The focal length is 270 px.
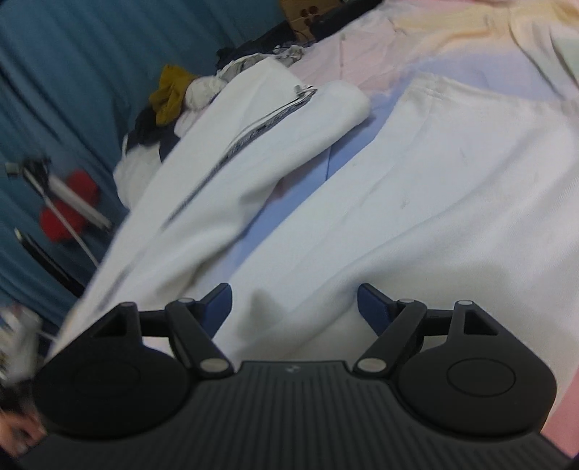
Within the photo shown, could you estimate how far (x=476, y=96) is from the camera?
0.193 metres

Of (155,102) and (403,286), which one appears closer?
(403,286)

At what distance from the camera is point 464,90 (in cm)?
19.9

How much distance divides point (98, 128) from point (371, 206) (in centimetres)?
143.3

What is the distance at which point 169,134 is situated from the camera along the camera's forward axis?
0.885m

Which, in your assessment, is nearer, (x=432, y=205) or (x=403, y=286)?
(x=403, y=286)

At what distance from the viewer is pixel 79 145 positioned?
3.308ft

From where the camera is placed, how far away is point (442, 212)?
161 millimetres

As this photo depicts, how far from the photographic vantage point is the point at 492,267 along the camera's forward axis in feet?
0.410

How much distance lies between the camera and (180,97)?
0.848 metres

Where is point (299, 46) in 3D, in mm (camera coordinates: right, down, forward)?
(23, -843, 1066)

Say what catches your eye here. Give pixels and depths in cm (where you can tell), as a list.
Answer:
- trousers (416, 203): 17.9 cm
- striped leg (235, 174)

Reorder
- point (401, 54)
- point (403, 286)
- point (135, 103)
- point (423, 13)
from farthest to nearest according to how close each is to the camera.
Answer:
point (135, 103)
point (423, 13)
point (401, 54)
point (403, 286)

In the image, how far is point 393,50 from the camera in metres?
0.306

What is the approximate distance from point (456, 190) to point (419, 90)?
0.136 metres

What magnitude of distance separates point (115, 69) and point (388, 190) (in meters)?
1.448

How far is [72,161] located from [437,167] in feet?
5.055

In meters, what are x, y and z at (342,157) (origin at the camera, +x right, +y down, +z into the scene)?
(0.045, -0.065, 0.246)
